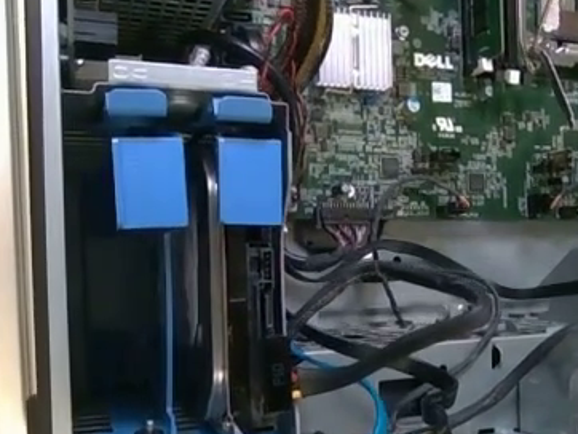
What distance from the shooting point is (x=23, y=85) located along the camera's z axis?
0.33 m

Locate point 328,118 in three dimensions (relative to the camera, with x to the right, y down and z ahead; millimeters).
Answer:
(21, -53, 353)

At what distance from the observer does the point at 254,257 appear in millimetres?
196

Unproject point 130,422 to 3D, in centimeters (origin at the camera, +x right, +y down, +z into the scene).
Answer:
(-5.7, 7.4, 22.1)

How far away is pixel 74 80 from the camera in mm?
188

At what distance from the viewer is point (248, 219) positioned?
19.1 centimetres

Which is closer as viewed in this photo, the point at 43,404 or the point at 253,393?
the point at 43,404

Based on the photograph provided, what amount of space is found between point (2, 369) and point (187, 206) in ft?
0.57

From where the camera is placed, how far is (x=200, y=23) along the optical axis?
289 mm

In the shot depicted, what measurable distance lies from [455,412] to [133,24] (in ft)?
0.73

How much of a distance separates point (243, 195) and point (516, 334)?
17.6 cm

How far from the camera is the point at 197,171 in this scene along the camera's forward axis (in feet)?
0.66

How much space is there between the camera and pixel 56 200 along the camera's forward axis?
0.16 meters

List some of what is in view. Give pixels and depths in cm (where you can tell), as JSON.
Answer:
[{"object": "wires", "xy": [396, 353]}, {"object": "disk", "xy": [253, 313], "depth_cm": 19.4}]

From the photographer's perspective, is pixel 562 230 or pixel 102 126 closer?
pixel 102 126

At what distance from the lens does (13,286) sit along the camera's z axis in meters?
0.32

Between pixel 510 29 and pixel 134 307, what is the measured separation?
27.7 centimetres

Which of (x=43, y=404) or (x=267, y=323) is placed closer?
(x=43, y=404)
